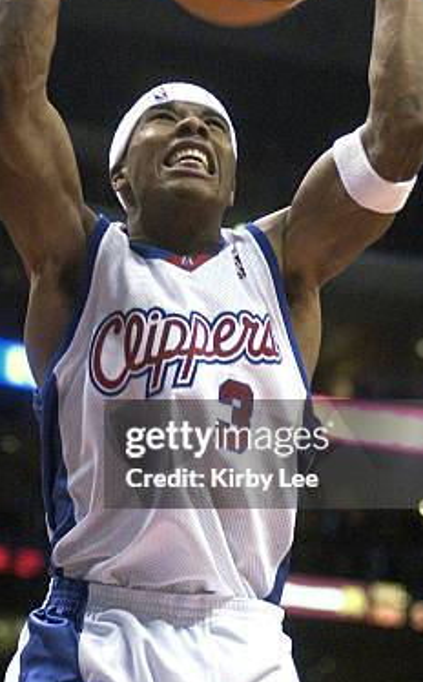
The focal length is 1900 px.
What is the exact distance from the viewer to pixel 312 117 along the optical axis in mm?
7770

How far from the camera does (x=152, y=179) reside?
11.1ft

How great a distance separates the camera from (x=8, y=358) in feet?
26.4

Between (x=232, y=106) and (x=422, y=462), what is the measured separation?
1628mm

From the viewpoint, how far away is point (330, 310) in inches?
333

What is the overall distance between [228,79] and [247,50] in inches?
6.7

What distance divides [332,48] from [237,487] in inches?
196

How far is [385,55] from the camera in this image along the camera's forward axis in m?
3.29

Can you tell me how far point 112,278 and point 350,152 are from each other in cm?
48

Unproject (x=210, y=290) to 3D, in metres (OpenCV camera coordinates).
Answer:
(0.00, -0.09, 3.26)

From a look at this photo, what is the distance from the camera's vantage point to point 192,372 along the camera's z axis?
3.15 metres

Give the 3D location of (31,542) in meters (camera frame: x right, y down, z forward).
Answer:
(-0.72, 0.81, 7.66)

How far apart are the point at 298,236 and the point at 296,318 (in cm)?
15

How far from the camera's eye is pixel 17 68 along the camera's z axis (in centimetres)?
314

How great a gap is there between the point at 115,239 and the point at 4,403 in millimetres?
4730

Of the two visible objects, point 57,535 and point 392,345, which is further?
point 392,345

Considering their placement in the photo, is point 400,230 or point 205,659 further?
point 400,230

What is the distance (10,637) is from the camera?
25.4 feet

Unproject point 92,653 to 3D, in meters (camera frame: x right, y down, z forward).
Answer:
(-0.19, 0.49, 2.99)

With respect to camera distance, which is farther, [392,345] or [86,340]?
[392,345]

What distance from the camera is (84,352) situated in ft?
10.5
